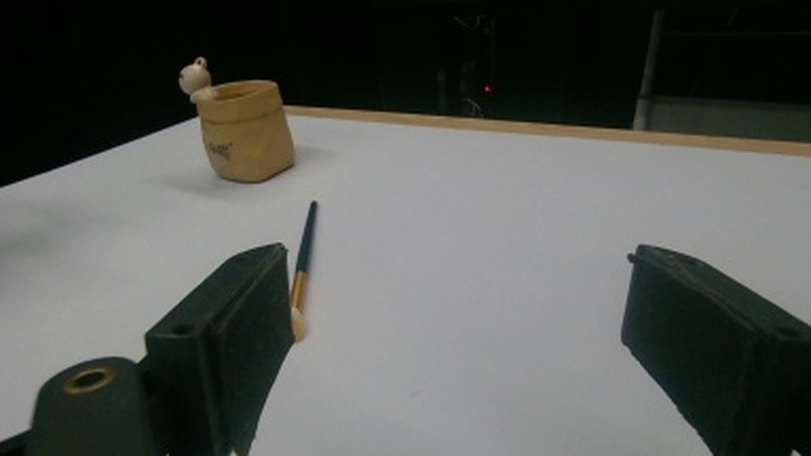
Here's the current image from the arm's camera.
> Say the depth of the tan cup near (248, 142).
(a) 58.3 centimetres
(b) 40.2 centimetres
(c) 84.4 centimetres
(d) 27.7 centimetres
b
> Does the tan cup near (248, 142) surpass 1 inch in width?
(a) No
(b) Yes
b
